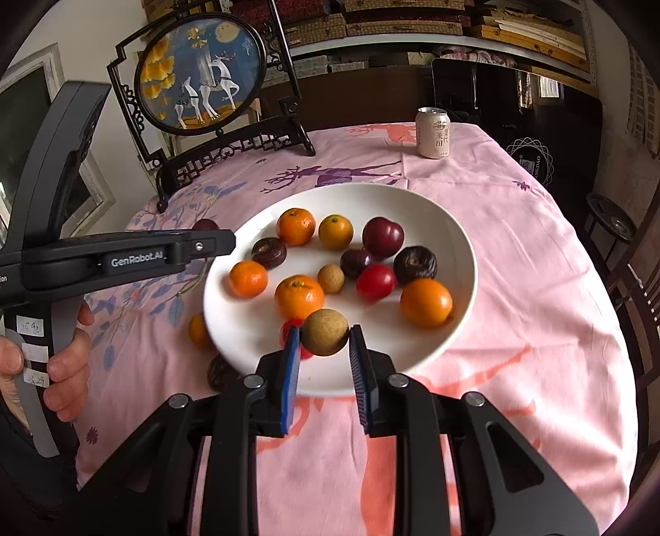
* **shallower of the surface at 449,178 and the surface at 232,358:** surface at 232,358
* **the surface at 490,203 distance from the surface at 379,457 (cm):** 31.7
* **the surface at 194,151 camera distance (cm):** 49.3
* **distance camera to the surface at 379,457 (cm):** 13.3
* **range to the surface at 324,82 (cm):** 94.5
